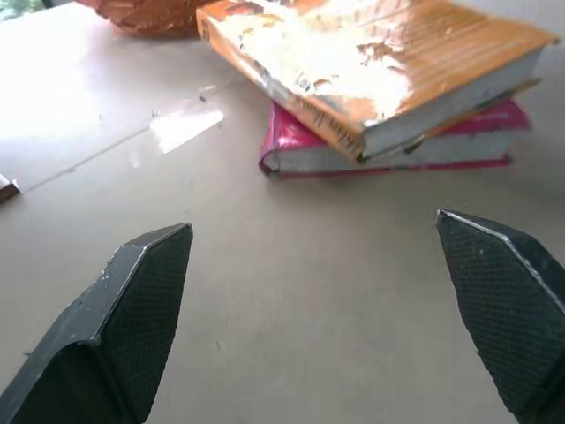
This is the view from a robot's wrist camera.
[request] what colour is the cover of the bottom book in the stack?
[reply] it's a pinkish magenta.
[request] Tell me how far into the scene the books seen at column 380, row 80 sits, measured from the camera. Reply in plain English.
[reply] That's 18.9 cm.
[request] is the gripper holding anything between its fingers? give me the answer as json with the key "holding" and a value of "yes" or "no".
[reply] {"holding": "no"}
[request] What distance separates pixel column 398, row 334 from the camera? Reply in plain English.
[reply] Maybe 14.4 cm.
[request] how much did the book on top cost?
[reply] i can't tell what it cost from the photo.
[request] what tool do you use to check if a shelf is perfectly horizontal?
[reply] a spirit level
